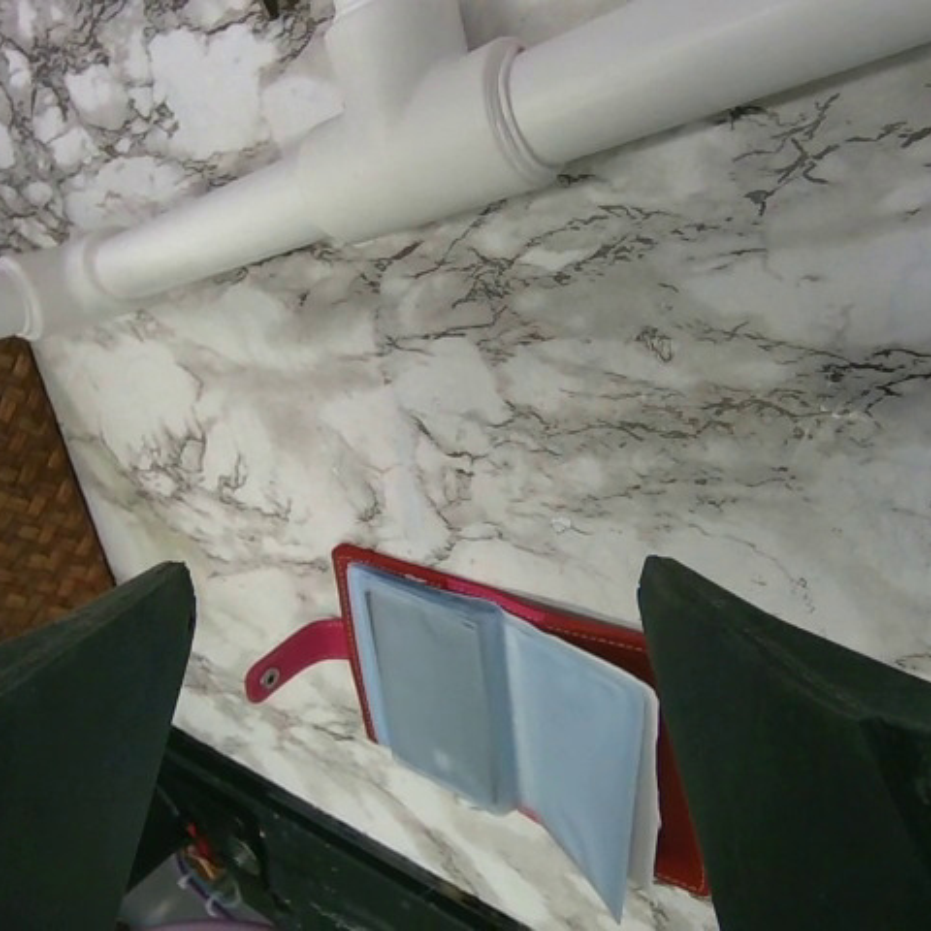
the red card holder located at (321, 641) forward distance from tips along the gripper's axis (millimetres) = 77
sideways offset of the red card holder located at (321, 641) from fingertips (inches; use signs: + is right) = -1.9
